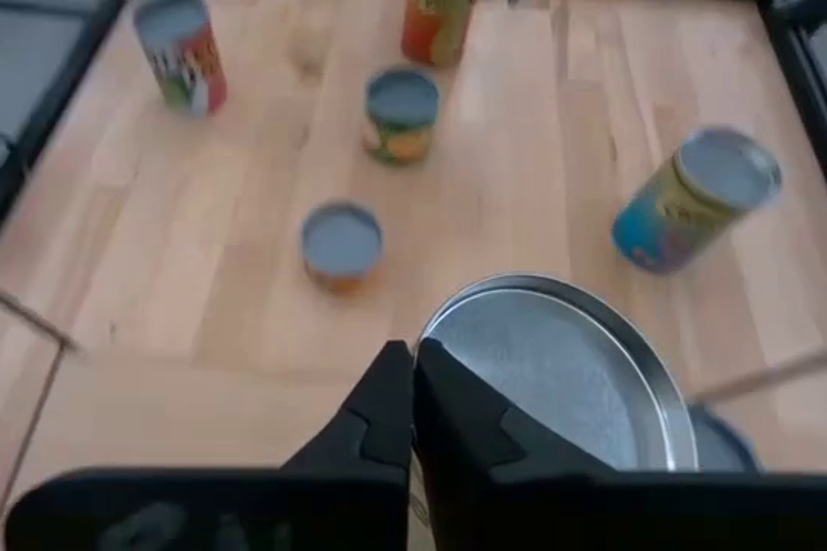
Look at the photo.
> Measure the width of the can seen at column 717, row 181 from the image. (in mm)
Approximately 61 mm
